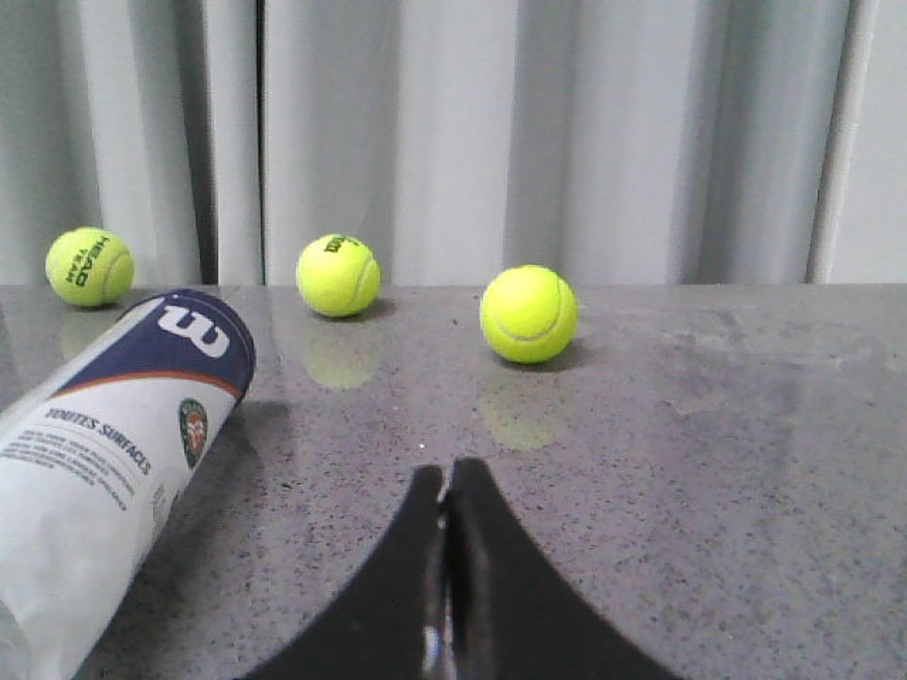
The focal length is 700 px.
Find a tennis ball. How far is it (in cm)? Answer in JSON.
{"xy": [527, 312], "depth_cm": 45.0}
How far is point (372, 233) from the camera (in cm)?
68.7
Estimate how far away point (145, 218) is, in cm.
64.5
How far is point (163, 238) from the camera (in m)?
0.65
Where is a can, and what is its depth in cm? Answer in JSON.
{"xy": [108, 439], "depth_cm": 24.1}
